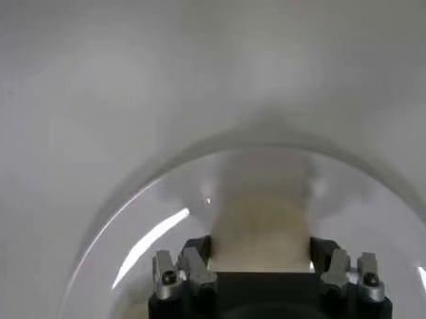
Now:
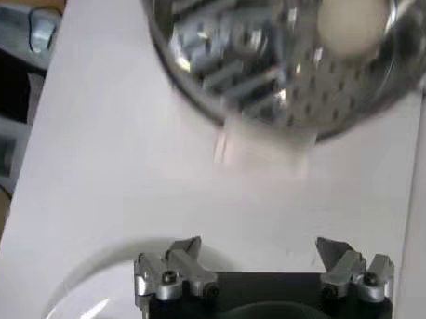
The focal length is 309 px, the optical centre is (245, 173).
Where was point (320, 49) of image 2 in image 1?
out of view
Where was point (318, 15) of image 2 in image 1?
out of view
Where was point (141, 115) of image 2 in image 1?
out of view
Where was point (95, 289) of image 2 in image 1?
[139, 226]
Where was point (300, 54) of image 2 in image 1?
out of view
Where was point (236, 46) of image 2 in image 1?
out of view
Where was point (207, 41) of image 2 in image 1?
out of view
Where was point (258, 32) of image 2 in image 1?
out of view
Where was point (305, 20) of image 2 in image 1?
out of view
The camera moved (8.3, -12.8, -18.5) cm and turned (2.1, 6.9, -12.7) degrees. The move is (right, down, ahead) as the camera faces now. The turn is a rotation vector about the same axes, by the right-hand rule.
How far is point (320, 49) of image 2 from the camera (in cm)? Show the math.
Match in image 1: out of view, so can't triangulate
Estimated depth ≈ 34.8 cm
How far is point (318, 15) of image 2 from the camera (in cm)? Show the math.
Match in image 1: out of view, so can't triangulate
Estimated depth ≈ 34.4 cm
